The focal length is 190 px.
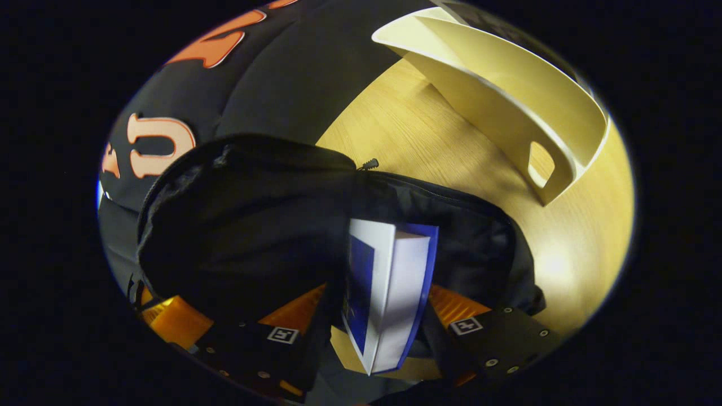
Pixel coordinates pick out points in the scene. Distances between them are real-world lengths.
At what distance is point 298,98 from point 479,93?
42.4cm

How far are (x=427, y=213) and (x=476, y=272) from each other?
96 millimetres

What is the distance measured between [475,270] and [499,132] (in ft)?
0.531

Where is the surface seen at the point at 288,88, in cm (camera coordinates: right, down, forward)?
(-17.5, -32.2, 31.3)

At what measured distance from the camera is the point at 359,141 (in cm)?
37.9

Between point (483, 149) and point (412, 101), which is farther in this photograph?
point (412, 101)

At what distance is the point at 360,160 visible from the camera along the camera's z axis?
1.193ft

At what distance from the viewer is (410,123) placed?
0.278 m

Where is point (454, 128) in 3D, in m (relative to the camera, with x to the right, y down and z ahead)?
(0.135, -0.131, 0.216)

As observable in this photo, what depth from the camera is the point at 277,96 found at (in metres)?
0.323

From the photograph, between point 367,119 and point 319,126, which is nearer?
point 367,119

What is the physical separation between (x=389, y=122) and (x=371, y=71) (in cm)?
21.5

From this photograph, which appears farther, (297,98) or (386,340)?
(297,98)

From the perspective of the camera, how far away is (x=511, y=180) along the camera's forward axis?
15.5 centimetres

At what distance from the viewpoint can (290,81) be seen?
296 millimetres

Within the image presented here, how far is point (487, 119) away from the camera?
126 millimetres

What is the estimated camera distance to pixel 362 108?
0.387 metres
